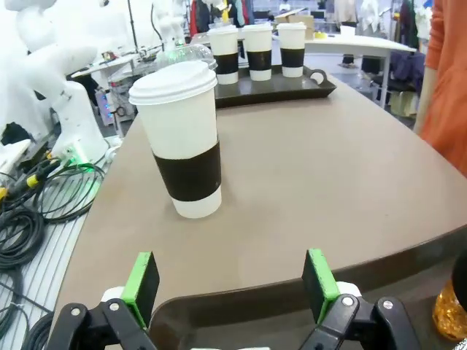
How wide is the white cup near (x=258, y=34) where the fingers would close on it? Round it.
~7 cm
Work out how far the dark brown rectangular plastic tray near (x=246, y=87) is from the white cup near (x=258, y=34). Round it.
~16 cm
